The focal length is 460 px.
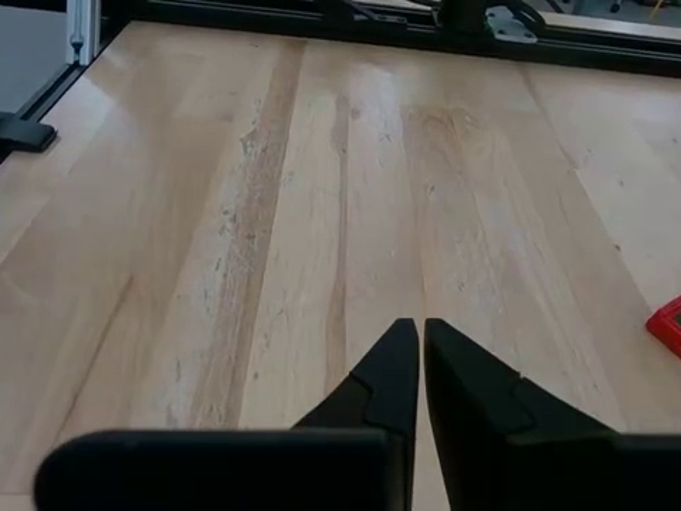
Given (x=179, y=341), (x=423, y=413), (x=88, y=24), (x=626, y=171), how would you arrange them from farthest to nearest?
1. (x=88, y=24)
2. (x=626, y=171)
3. (x=179, y=341)
4. (x=423, y=413)

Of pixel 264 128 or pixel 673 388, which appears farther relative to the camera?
pixel 264 128

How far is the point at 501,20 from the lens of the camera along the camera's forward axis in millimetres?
523

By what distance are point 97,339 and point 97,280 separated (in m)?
0.04

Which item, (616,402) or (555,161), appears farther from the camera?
(555,161)

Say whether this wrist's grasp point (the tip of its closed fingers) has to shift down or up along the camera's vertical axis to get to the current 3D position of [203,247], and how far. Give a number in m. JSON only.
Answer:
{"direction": "up", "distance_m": 0.024}

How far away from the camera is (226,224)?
0.972 feet

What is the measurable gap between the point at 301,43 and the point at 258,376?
0.40m

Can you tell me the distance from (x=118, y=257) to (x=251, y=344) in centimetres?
9.9

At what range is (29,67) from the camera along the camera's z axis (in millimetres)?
437

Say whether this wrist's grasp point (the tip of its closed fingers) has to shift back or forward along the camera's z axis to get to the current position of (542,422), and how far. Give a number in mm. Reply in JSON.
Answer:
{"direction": "back", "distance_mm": 51}

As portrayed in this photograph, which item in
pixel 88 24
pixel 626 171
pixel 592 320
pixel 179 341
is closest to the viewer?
pixel 179 341

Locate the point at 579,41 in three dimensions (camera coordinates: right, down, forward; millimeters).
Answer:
(289, -258, 533)

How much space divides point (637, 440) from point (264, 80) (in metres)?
0.45

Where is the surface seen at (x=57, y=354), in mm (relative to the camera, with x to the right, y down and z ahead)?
(-135, 47, 227)

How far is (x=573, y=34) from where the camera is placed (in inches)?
21.07

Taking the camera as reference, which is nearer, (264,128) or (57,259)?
(57,259)

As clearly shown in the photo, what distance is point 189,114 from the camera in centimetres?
38.2

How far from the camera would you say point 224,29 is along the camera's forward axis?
0.51 metres

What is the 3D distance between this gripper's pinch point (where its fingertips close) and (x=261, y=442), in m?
0.08

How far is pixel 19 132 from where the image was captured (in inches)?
13.03

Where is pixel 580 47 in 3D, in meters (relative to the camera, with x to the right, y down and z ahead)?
(0.281, -0.243, 0.516)

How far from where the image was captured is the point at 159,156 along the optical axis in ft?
1.11

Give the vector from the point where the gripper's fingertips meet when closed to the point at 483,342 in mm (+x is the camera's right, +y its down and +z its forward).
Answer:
(60, 29, 139)

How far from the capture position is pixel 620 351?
0.813ft

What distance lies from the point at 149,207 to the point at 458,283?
201 millimetres

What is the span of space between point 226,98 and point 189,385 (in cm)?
27.1
